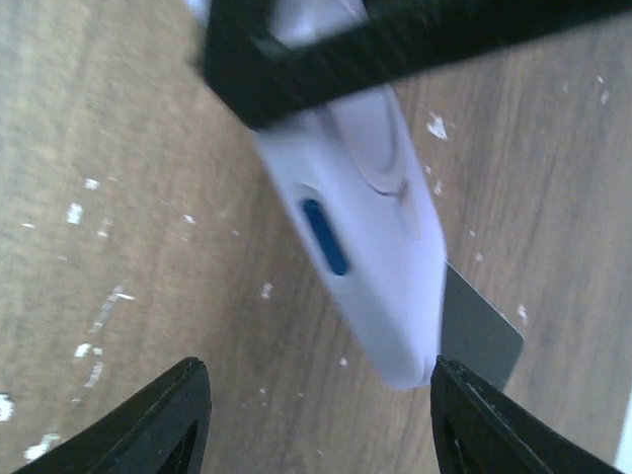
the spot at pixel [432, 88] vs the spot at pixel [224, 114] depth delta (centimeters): 7.0
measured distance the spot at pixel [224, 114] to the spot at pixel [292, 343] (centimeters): 13.8
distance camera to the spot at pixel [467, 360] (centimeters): 31.5
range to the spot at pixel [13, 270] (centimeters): 16.8
